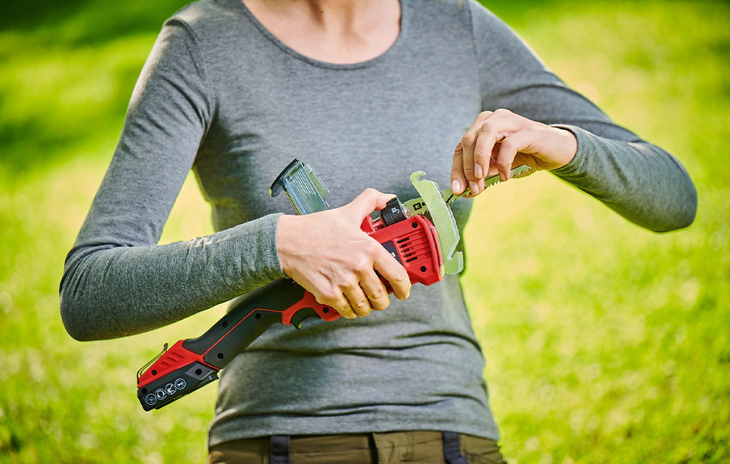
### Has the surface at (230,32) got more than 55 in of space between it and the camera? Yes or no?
No.

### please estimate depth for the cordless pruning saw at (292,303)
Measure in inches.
About 38.2 in.

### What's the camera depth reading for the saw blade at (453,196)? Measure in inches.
About 39.9 in.

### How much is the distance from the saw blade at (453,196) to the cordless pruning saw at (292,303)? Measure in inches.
About 7.7 in.

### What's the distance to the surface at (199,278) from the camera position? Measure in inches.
About 36.1 in.

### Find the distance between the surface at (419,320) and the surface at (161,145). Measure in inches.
About 13.0 in.

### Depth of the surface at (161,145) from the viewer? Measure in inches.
About 40.0 in.

